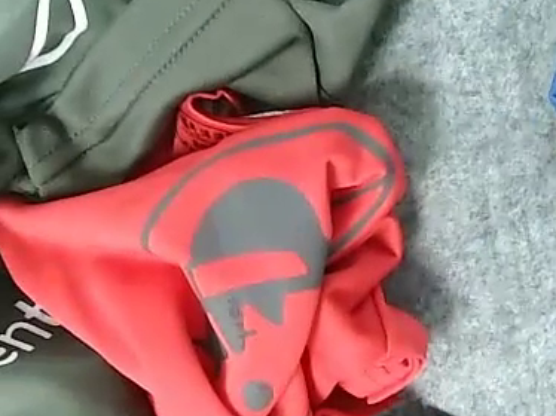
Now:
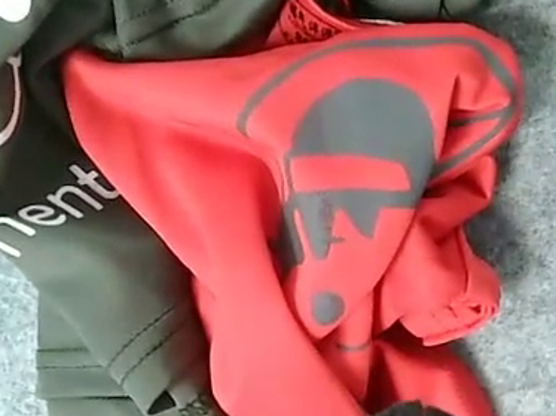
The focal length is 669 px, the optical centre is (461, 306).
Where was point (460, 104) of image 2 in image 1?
[339, 184]
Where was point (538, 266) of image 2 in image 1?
[463, 306]
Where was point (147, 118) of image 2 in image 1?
[71, 249]
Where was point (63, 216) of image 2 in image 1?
[14, 352]
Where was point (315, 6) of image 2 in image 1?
[201, 116]
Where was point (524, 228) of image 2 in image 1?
[442, 273]
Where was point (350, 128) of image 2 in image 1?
[241, 228]
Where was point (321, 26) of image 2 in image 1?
[212, 131]
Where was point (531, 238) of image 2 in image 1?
[451, 281]
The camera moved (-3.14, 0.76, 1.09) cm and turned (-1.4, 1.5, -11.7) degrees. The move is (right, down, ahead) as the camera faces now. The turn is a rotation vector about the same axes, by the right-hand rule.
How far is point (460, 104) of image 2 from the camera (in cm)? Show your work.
Same point in image 1: (339, 184)
Lens distortion: small
With the camera's turn undone = (339, 184) rotated by (1.4, -1.5, 11.7) degrees = (350, 142)
Disparity in x = 350 - 460 = -110 px
Pixels from centre = 350 - 461 = -111 px
Depth = (focal length * move right - pixels from centre * move ahead) / disparity = (669 * (-3.14) - (-111) * 1.09) / (-110) = (-2100.66 - (-120.99)) / (-110) = -1979.67 / (-110) = 18.0 cm
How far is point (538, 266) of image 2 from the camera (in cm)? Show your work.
Same point in image 1: (463, 306)
Lens distortion: small
With the camera's turn undone = (463, 306) rotated by (1.4, -1.5, 11.7) degrees = (447, 288)
Disparity in x = 447 - 538 = -91 px
Pixels from centre = 447 - 461 = -14 px
Depth = (focal length * move right - pixels from centre * move ahead) / disparity = (669 * (-3.14) - (-14) * 1.09) / (-91) = (-2100.66 - (-15.26)) / (-91) = -2085.4 / (-91) = 22.9 cm
